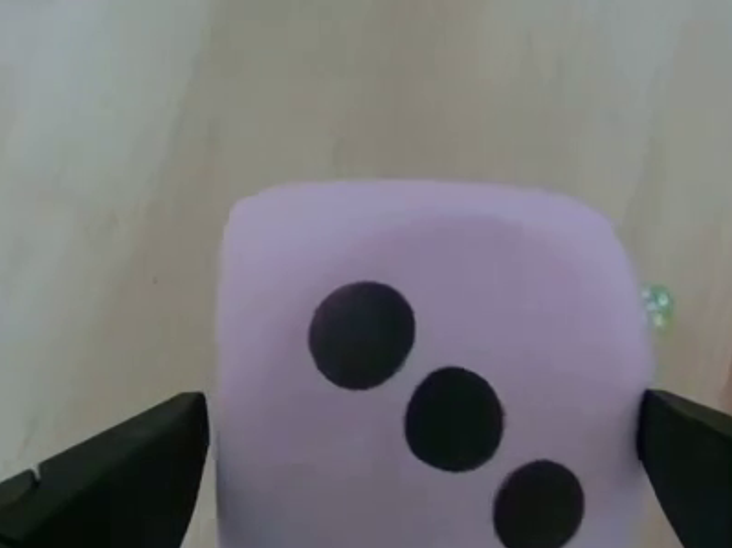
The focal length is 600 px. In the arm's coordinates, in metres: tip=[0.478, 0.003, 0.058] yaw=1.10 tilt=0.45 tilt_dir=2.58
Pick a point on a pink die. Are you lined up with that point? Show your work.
Pink die: at (421, 431)
Where the gripper would land: (431, 417)
Gap right in the picture ≈ -0.002 m
Gap up in the picture ≈ -0.003 m
Picture right, in the arm's axes = (cos(yaw), sin(yaw)) = (cos(1.10), sin(1.10)) = (0.454, 0.891)
Picture up, in the arm's axes = (-sin(yaw), cos(yaw)) = (-0.891, 0.454)
Move = gap right × picture right + gap up × picture up = -0.002 × (0.454, 0.891) + (-0.003) × (-0.891, 0.454) = (0.002, -0.003) m
Goal = tip + move = (0.478, 0.003) + (0.002, -0.003) = (0.480, 0.000) m
Distance to move = √(0.002² + (-0.003)²) = 0.004 m
Lined up (within 0.02 m)? 0.004 < 0.02, so yes
